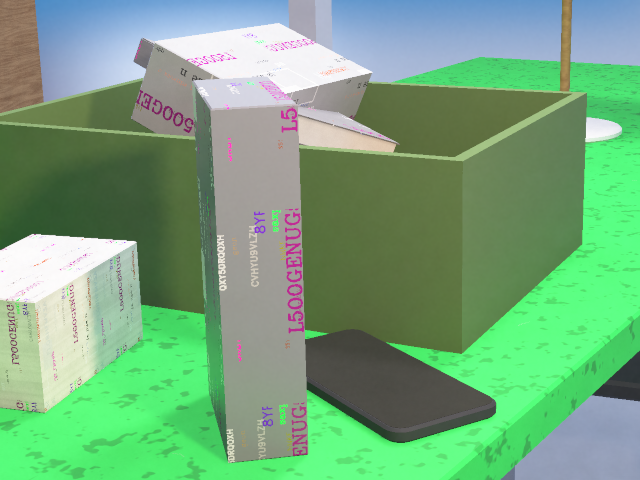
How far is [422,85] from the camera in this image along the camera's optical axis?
1005mm

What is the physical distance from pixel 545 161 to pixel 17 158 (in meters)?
0.372

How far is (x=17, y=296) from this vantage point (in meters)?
0.683

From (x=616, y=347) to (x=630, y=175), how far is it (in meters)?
0.444

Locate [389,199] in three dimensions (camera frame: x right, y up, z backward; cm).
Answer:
(4.2, 2.5, -75.9)

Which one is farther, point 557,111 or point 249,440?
point 557,111

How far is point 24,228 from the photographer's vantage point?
2.958 ft

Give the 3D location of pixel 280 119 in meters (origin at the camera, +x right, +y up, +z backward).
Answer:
(-0.018, 0.056, -0.584)

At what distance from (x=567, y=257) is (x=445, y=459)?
36.2 cm

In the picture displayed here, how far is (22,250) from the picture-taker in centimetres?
77.0

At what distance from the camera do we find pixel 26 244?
0.783 metres

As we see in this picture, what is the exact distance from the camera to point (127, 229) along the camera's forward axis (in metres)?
0.858

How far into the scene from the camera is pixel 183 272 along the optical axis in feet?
2.773

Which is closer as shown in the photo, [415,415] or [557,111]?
[415,415]

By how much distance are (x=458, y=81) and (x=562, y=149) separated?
903 millimetres

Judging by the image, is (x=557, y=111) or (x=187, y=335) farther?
(x=557, y=111)

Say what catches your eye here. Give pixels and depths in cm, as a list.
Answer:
- box (64, 315): 70.5 cm

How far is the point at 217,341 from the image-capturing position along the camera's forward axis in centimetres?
63.3
